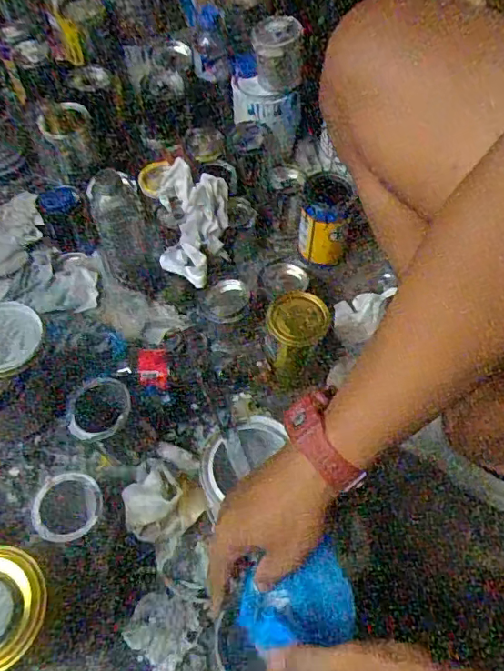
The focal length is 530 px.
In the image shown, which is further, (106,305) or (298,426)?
(106,305)

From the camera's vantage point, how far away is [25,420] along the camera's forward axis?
66.8 centimetres

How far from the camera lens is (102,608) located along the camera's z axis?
23.20 inches

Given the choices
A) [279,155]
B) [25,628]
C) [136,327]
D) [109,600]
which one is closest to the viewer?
[25,628]

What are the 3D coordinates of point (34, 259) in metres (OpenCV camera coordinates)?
(-0.325, -0.113, 0.793)

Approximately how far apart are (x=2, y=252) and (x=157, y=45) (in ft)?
1.372

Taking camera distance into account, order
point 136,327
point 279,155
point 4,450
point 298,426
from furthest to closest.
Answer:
point 279,155
point 136,327
point 4,450
point 298,426

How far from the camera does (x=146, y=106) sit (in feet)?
2.666

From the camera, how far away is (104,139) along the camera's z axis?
2.634 feet

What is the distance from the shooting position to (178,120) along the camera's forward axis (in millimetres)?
832

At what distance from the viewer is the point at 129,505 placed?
1.942 ft

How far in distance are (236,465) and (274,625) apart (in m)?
0.172

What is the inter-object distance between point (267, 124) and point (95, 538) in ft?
2.105

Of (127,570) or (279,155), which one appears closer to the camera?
(127,570)

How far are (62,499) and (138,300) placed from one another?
0.297m

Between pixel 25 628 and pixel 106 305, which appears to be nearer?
pixel 25 628

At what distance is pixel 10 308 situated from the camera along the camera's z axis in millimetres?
610

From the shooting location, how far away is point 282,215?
0.783 meters

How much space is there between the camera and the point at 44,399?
676mm

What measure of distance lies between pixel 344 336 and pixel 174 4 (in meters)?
0.681

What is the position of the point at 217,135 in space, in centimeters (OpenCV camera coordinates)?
(-5.4, -31.9, 84.7)

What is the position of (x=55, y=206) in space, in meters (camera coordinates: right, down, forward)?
(-0.294, -0.192, 0.793)

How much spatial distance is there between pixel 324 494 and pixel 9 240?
63.0cm
